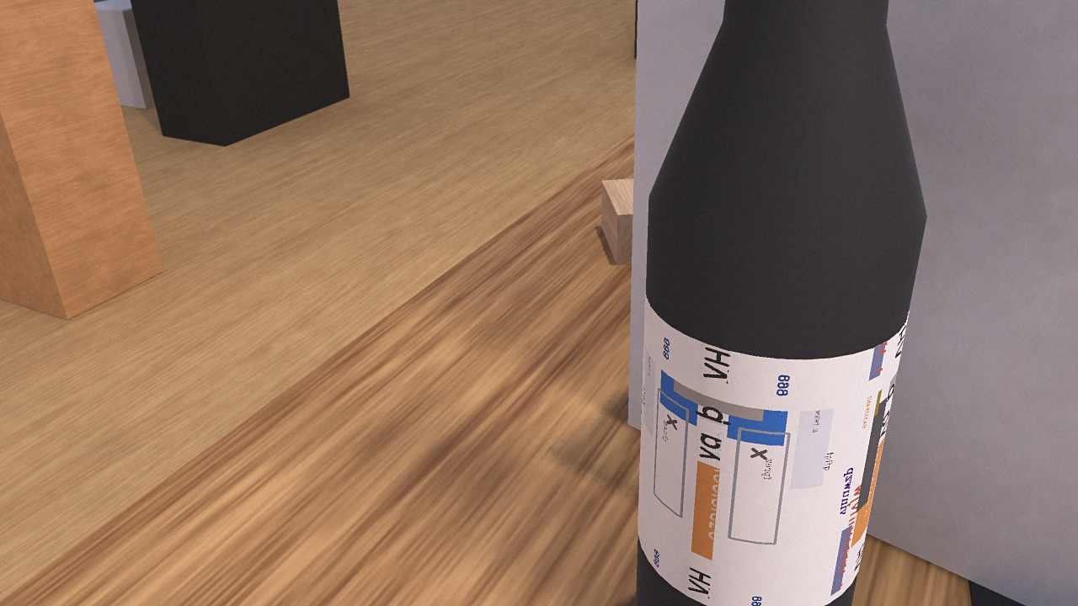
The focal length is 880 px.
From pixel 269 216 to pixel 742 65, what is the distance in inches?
82.70

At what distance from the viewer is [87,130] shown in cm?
165.9

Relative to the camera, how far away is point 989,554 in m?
0.269

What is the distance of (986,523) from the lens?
0.872ft

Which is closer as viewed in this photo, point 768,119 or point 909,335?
point 768,119

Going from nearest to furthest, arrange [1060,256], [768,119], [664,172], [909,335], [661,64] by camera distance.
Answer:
[768,119] < [664,172] < [1060,256] < [909,335] < [661,64]

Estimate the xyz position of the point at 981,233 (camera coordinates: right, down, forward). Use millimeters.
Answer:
(118, -18, 234)

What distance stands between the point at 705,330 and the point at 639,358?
14.9cm

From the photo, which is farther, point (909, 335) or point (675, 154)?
point (909, 335)

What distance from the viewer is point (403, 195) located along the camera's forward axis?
224.6 cm

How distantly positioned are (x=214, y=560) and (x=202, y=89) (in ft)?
8.365

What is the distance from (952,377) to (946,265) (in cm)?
3.5

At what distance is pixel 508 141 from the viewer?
2.609 metres

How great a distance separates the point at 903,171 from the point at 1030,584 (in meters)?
0.160

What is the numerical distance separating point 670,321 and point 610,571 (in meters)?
0.123

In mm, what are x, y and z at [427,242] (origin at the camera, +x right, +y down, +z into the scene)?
(-251, -136, 1983)

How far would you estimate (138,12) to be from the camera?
2566 mm

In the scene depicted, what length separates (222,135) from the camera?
262.6 cm

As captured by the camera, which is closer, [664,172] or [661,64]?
[664,172]

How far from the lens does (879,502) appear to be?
0.946ft

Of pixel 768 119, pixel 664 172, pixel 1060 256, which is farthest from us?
pixel 1060 256

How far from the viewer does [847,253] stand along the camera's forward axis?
6.75 inches

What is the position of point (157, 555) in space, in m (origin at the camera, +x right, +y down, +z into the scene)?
(-0.130, 0.086, 0.299)
